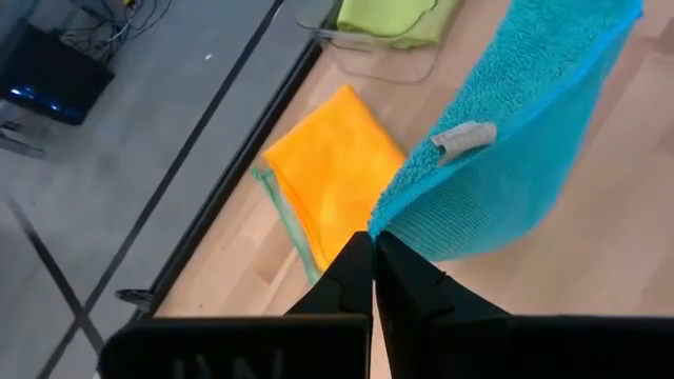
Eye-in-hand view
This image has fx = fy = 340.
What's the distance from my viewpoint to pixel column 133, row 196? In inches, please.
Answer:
78.3 inches
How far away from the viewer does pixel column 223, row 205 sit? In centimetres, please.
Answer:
52.8 centimetres
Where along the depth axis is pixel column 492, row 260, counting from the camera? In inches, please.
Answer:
14.0 inches
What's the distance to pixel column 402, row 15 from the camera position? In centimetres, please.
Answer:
46.9 centimetres
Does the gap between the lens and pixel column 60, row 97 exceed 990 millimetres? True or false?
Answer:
true
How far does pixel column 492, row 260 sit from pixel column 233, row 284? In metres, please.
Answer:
0.339 metres
